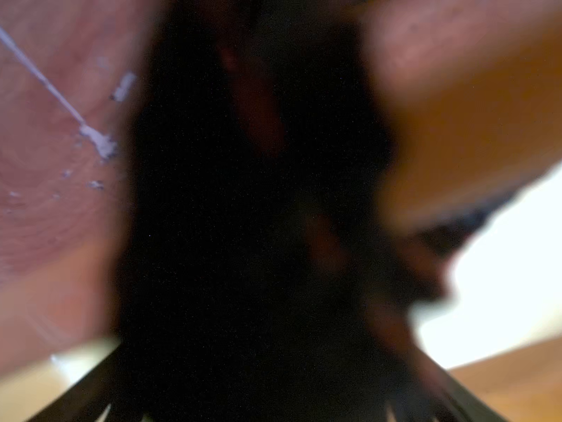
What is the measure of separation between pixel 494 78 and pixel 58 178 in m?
0.139

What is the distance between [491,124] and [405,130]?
0.080ft

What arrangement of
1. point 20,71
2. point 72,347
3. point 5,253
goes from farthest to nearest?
1. point 72,347
2. point 5,253
3. point 20,71

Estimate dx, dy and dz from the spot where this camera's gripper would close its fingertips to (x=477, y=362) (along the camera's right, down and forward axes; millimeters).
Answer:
(95, 15, 18)

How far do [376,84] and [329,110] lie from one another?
14 mm

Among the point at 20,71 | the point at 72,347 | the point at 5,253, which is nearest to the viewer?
the point at 20,71

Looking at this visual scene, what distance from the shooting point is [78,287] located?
96 mm

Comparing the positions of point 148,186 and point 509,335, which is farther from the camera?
point 509,335

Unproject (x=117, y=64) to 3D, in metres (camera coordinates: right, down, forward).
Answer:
(-0.048, -0.040, 0.064)

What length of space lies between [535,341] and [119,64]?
0.603ft

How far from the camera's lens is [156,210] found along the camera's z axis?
8.3 centimetres

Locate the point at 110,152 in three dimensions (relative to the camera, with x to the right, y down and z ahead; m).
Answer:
(-0.057, -0.018, 0.074)

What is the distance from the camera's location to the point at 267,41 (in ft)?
0.209

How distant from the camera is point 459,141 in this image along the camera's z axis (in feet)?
0.248

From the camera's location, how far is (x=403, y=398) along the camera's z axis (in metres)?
0.083

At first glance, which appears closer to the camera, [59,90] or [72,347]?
[59,90]

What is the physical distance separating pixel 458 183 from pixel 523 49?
3.5 centimetres

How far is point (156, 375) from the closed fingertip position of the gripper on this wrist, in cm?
4.0

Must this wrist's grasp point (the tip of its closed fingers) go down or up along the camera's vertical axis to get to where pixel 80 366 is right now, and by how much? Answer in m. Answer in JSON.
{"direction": "down", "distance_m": 0.028}

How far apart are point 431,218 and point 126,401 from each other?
4.50 inches

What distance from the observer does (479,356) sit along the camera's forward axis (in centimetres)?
11.3

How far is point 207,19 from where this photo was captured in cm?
6.1

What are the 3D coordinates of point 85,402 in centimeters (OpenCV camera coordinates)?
(-5.0, 4.6, 5.7)

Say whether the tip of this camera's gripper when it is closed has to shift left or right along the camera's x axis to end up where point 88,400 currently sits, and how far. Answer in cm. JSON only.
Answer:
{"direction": "left", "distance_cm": 4.2}

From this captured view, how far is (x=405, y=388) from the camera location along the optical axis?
0.261ft

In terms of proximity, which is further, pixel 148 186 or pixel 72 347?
pixel 72 347

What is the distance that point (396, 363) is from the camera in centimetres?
8.4
